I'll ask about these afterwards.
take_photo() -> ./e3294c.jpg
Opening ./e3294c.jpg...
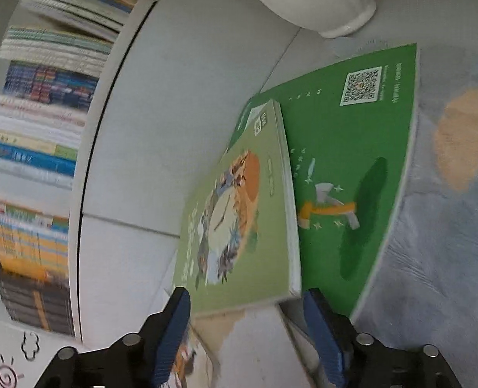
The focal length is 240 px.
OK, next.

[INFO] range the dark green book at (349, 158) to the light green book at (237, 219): 99 mm
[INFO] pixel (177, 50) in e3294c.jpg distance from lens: 239 mm
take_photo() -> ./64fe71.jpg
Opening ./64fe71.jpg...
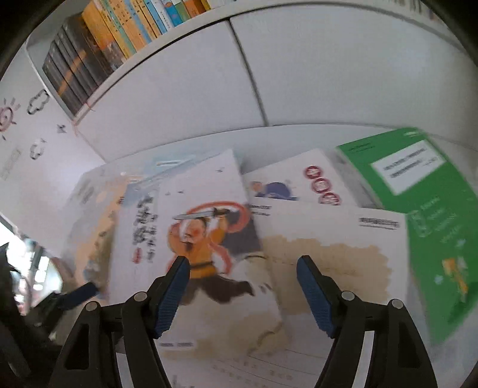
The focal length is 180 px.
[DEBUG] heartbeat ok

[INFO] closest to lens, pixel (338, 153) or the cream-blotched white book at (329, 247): The cream-blotched white book at (329, 247)
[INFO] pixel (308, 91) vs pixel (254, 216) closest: Pixel (254, 216)
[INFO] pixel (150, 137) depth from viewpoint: 335 mm
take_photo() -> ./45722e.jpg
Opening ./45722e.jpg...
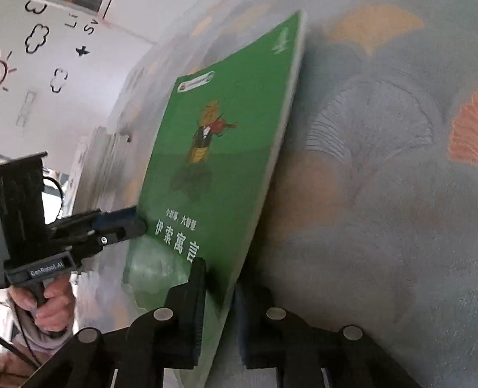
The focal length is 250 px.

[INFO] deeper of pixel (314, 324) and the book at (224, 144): The book at (224, 144)
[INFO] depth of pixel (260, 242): 109 mm
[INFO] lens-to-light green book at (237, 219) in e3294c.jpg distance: 186 mm
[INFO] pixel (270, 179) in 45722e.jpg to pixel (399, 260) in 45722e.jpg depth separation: 44 mm
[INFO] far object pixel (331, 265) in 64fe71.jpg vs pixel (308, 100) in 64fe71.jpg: Pixel (308, 100) in 64fe71.jpg
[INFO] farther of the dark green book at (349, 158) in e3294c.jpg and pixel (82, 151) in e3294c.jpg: Pixel (82, 151) in e3294c.jpg
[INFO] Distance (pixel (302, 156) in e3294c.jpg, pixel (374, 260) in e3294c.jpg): 89 mm
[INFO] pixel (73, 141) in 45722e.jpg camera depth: 1343 mm
